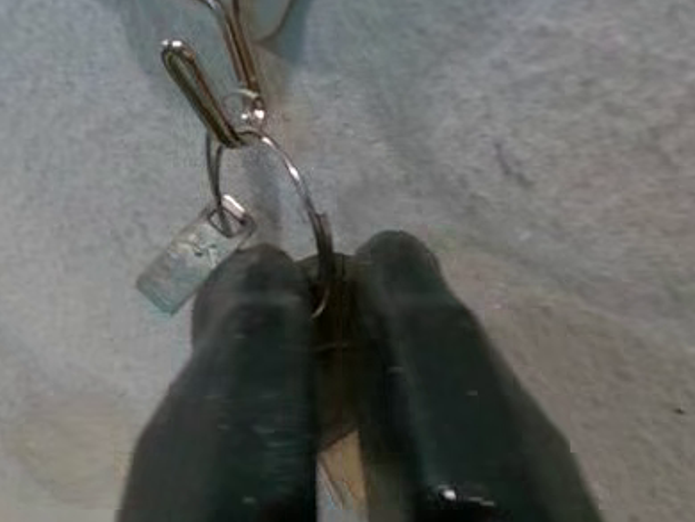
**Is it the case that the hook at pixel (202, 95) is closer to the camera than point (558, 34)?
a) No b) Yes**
a

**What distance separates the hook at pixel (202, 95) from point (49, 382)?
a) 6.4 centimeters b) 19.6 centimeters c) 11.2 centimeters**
c

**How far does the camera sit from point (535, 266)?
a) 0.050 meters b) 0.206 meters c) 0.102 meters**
c

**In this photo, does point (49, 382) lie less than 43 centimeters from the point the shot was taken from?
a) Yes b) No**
a

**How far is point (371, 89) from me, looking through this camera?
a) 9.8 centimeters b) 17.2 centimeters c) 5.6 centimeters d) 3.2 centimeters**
a

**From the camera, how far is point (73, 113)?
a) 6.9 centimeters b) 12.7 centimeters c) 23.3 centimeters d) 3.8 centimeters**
b

